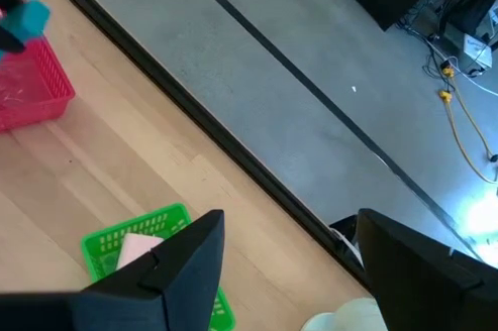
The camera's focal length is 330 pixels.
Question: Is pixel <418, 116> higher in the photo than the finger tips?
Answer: yes

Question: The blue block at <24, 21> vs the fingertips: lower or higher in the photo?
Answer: higher

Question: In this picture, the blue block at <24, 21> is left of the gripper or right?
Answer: left

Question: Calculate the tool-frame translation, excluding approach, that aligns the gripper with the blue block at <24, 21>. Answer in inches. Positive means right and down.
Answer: [-7.9, -2.9]

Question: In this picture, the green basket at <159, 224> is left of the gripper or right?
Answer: left

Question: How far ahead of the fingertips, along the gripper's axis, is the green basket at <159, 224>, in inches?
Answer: 9.3

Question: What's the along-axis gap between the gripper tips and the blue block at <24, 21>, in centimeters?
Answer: 18.6

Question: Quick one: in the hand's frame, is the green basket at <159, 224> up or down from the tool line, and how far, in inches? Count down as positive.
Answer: 5.5

